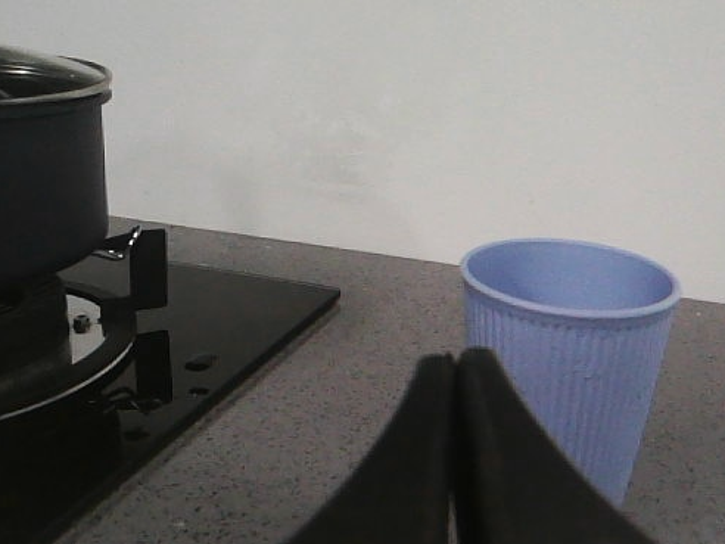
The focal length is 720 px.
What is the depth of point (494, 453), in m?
0.075
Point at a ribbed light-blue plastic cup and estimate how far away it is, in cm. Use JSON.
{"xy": [572, 316], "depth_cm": 23.4}
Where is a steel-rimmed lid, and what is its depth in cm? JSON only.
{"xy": [19, 75], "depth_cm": 41.7}
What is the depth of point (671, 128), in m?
0.534
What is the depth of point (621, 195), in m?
0.555
